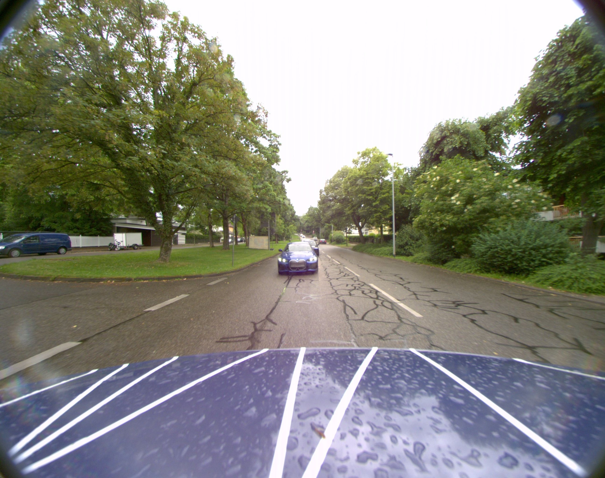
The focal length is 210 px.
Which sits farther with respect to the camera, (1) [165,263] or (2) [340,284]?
(1) [165,263]

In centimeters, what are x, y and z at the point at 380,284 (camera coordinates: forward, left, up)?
(754, -272, -152)

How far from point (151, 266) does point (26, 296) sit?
205 inches

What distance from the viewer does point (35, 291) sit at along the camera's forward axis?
6591 mm

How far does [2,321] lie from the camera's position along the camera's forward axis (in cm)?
444

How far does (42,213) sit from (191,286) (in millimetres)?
27914

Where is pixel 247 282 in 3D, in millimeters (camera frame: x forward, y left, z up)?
(8749, 2319, -1669)

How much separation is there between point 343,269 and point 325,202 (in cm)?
2116

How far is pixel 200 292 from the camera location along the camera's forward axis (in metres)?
7.26

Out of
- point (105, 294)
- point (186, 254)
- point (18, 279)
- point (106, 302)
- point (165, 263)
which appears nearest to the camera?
point (106, 302)

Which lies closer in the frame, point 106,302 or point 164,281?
point 106,302

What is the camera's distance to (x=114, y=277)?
8.32 m

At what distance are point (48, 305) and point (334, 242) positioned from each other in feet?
147

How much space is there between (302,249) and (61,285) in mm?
9671

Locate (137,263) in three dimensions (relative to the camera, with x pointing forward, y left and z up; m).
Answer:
(12.65, 9.92, -1.32)

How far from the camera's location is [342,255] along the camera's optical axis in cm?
1992

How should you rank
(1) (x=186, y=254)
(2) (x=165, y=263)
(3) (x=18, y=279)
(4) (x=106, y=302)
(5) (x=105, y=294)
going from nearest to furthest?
(4) (x=106, y=302)
(5) (x=105, y=294)
(3) (x=18, y=279)
(2) (x=165, y=263)
(1) (x=186, y=254)

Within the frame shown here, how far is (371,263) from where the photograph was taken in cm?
1413

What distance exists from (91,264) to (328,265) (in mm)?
13175

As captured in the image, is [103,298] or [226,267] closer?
[103,298]

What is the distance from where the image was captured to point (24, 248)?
50.3 ft

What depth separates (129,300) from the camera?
19.9 ft

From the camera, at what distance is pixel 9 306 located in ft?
17.5
